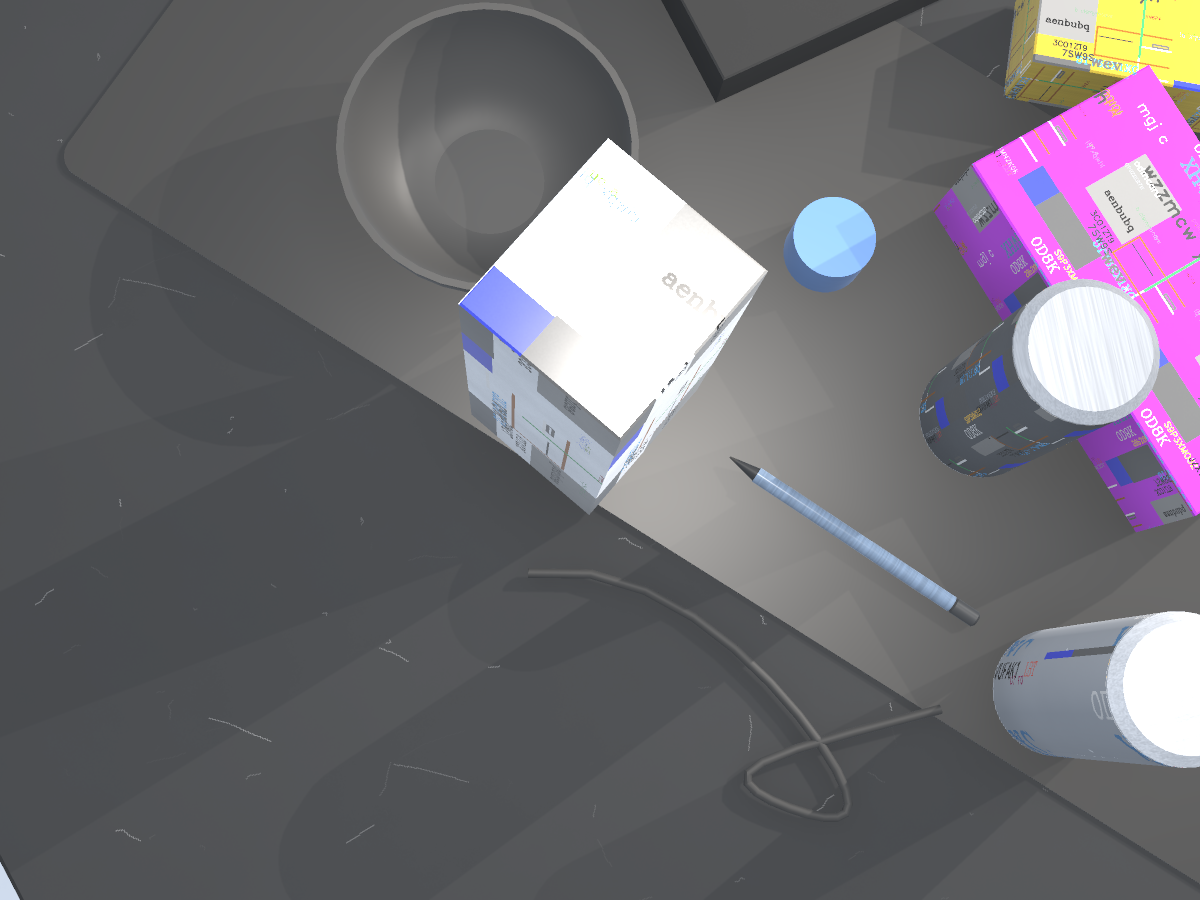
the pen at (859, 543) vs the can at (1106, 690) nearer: The can
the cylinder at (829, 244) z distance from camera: 0.66 m
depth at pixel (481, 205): 0.67 m
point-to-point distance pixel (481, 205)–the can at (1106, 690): 0.33 m
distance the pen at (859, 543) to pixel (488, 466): 0.16 m
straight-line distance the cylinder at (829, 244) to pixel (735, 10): 0.11 m
